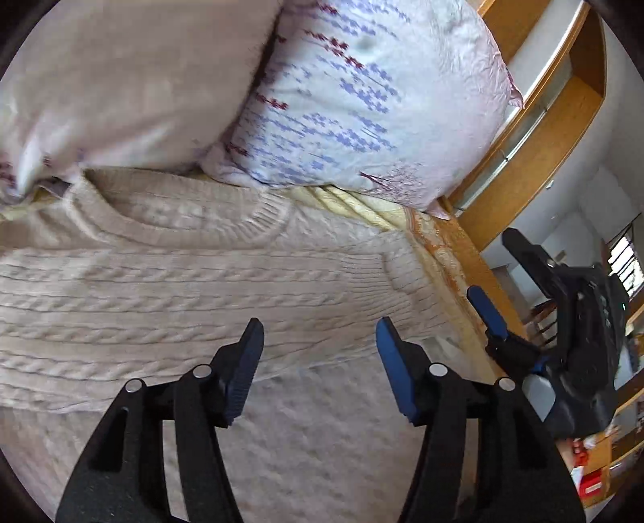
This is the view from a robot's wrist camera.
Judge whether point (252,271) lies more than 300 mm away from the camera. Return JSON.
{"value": false}

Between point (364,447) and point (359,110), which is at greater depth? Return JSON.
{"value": "point (359,110)"}

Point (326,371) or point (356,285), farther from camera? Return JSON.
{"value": "point (356,285)"}

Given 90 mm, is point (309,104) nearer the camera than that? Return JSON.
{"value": false}

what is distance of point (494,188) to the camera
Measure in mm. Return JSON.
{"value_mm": 1275}

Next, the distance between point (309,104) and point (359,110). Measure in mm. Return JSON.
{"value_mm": 54}

